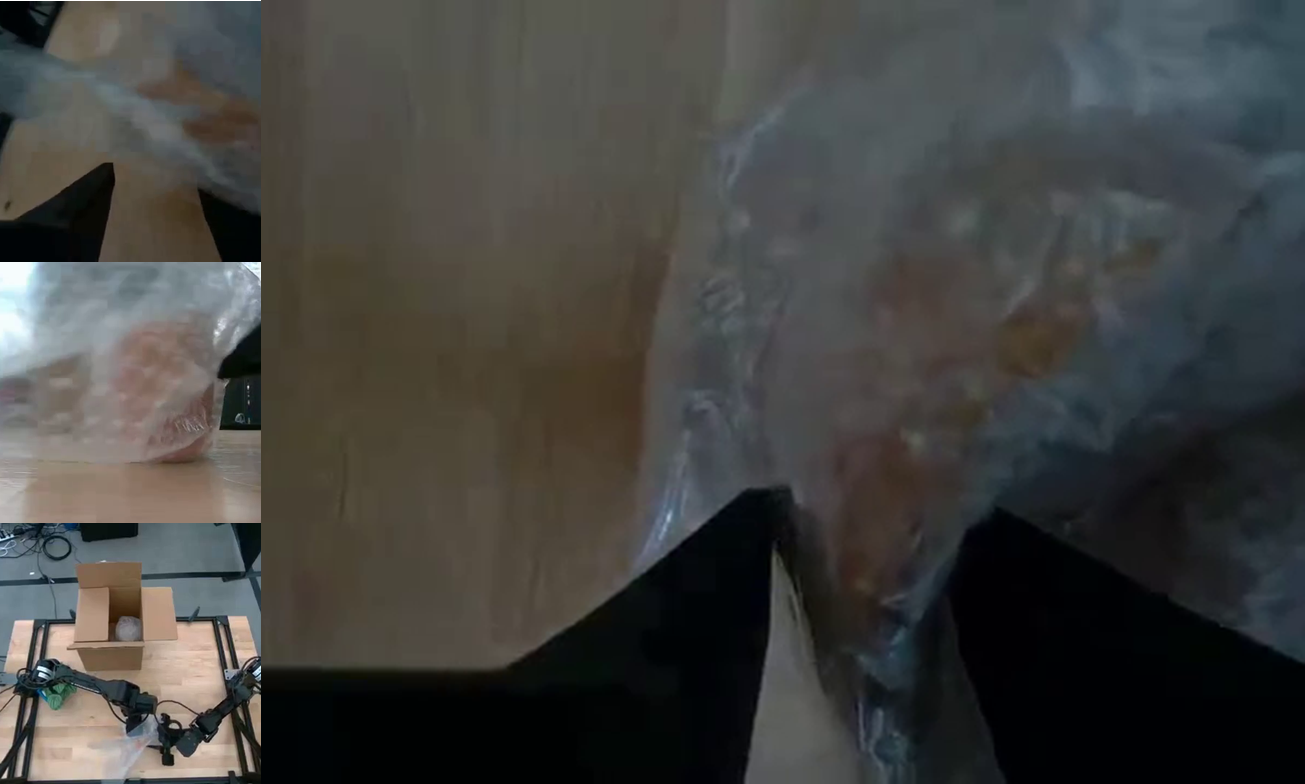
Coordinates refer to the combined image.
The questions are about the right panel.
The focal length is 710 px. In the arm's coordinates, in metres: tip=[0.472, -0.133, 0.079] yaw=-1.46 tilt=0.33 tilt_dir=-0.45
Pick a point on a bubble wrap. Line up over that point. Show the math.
Bubble wrap: pixel (856, 571)
Spot straight below the gripper: (856, 519)
Error right in the picture ≈ -0.002 m
Error up in the picture ≈ -0.005 m
Picture right, in the arm's axes = (cos(yaw), sin(yaw)) = (cos(-1.46), sin(-1.46)) = (0.111, -0.994)
Picture up, in the arm's axes = (-sin(yaw), cos(yaw)) = (0.994, 0.111)
Move = error right × picture right + error up × picture up = -0.002 × (0.111, -0.994) + (-0.005) × (0.994, 0.111) = (-0.005, 0.001) m
New position = tip + move = (0.472, -0.133) + (-0.005, 0.001) = (0.467, -0.132) m
Distance to move = √((-0.005)² + 0.001²) = 0.005 m
Lined up before moving (within 0.02 m)? 0.005 < 0.02, so yes
